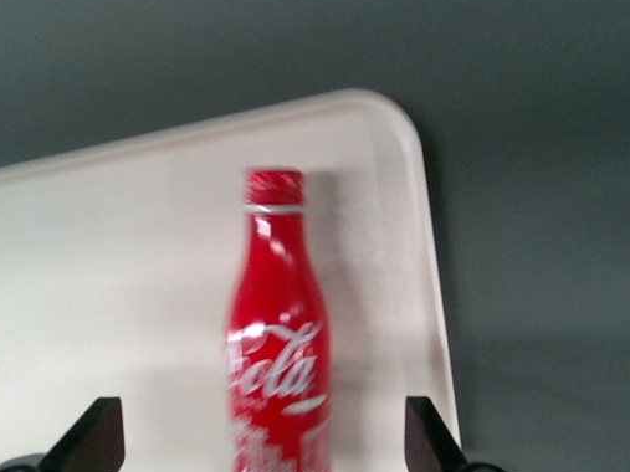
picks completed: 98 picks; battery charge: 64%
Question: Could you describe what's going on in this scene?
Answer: A red Coca-Cola bottle is lying in a pale, round-cornered tray on a dark grey surface. Two dark gripper fingers reach in from the bottom edge, one on each side of the bottle. The picture is a little blurry.

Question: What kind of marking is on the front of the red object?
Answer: It has flowing white script lettering, with the word "Cola" readable.

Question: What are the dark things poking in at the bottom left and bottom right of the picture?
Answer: The gripper's fingers

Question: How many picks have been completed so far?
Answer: 98 picks have been completed so far.

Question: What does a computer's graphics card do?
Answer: It handles the work of drawing images and video so they can be shown on a screen.

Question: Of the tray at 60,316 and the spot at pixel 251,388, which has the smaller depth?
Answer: spot at pixel 251,388

